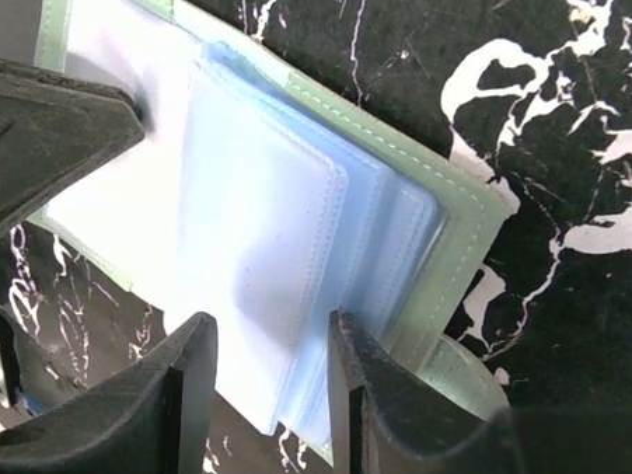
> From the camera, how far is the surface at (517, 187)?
12.3 centimetres
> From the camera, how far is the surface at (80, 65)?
19.0 centimetres
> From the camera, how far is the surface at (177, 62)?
16.4 centimetres
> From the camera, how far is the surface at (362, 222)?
14.0 centimetres
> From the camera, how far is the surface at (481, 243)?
13.0 centimetres
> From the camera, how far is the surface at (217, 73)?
14.8 centimetres
